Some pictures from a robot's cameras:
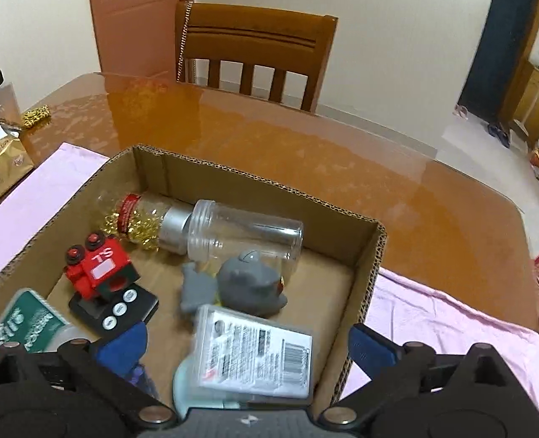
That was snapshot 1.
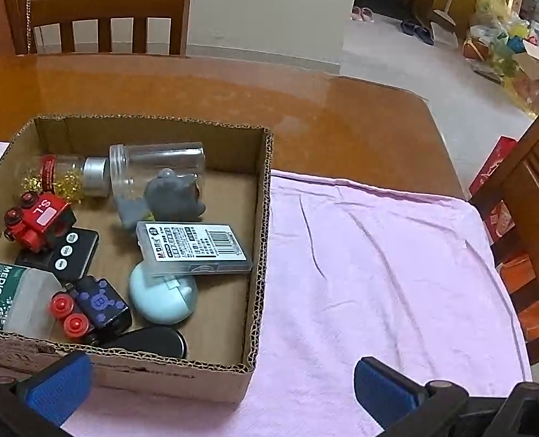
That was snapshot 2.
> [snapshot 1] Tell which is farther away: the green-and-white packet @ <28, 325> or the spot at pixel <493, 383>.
The green-and-white packet @ <28, 325> is further away.
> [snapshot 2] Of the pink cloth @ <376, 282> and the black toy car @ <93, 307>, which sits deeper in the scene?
The pink cloth is deeper.
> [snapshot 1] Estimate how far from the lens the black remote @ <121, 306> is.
I'd say 8.6 in.
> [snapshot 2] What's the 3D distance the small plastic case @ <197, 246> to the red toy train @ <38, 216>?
It comes to 5.5 in.
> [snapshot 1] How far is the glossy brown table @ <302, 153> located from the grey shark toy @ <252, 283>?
10.3 in
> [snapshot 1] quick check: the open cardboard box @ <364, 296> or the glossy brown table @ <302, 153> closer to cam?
The open cardboard box, it seems.
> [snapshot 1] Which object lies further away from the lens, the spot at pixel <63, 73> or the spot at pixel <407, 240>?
The spot at pixel <63, 73>, by depth.
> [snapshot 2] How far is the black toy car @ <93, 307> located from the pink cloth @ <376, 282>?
10.0 in
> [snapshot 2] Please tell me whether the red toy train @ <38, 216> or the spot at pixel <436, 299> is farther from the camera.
My answer is the spot at pixel <436, 299>.
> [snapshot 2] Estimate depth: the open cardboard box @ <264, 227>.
Roughly 12.1 in.
